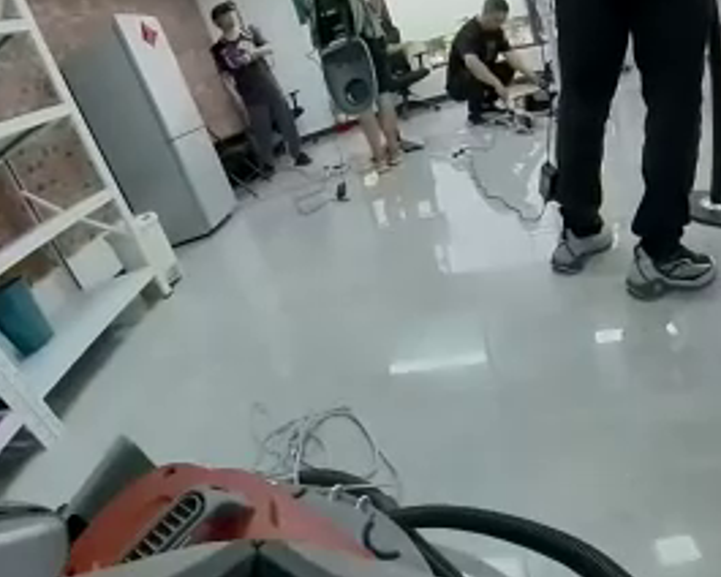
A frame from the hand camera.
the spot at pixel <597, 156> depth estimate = 1.1 m
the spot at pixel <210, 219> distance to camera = 2.6 m
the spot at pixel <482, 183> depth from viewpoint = 2.0 m
